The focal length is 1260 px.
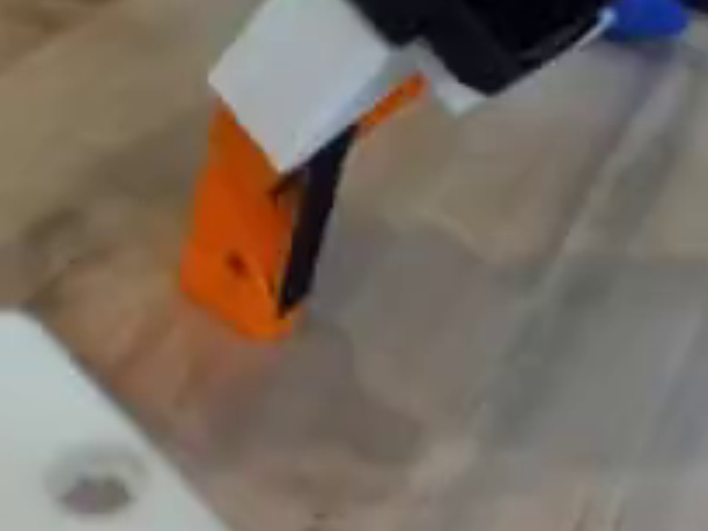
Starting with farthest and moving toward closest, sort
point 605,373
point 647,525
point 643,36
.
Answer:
1. point 643,36
2. point 605,373
3. point 647,525

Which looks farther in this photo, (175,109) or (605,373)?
(175,109)

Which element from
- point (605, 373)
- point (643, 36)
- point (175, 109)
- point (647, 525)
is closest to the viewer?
point (647, 525)

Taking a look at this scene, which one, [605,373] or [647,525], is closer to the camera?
[647,525]

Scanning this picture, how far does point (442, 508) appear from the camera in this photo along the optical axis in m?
0.371

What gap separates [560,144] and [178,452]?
0.236m

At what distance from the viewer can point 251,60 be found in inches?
12.81

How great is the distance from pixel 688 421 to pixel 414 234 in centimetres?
11.6

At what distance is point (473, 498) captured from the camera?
37.6 cm

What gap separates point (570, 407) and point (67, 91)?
23.4cm

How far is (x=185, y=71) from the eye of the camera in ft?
1.734

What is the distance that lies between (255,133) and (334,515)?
0.111 meters

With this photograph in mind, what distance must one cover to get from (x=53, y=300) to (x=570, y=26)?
196mm

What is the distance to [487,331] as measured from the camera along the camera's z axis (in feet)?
1.423

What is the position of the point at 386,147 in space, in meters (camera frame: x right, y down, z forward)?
(0.013, -0.048, 0.509)

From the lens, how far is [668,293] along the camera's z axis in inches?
18.32

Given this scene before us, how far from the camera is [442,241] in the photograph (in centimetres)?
46.7

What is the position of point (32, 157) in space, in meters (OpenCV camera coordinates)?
(-0.120, -0.040, 0.464)

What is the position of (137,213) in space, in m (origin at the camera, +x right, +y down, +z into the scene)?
(-0.078, -0.019, 0.449)

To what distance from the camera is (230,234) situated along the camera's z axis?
395mm

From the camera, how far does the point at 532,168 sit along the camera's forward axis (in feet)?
1.683

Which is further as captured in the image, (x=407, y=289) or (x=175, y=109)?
(x=175, y=109)

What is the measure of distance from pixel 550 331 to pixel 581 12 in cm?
16.3
